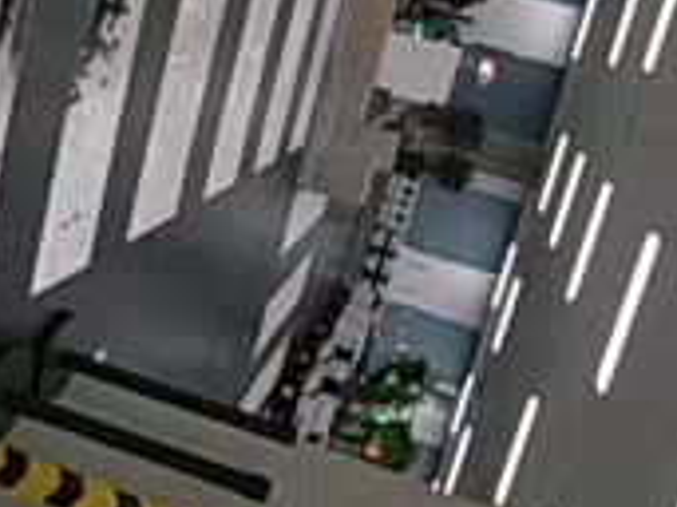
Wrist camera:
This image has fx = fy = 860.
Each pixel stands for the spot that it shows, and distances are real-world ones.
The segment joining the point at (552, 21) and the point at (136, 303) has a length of 1246cm.
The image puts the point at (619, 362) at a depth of 639cm.
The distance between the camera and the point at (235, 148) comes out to 454cm.
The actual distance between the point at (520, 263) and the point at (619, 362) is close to 701cm.
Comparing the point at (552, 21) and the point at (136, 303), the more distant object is the point at (552, 21).
